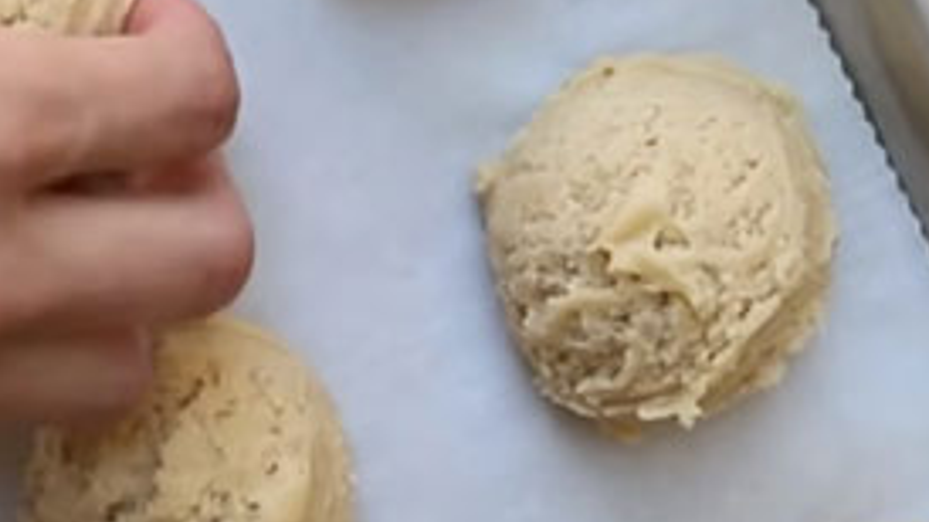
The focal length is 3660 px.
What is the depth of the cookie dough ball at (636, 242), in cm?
49.5
